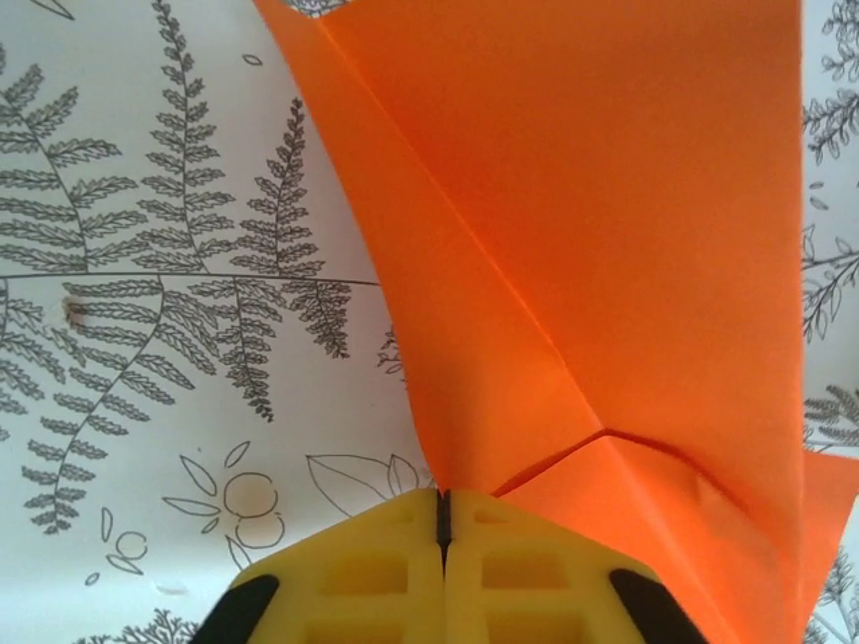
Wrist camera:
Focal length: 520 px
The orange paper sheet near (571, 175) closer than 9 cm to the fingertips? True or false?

True.

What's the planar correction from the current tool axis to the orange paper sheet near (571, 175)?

Right 2.6 cm / up 5.2 cm.

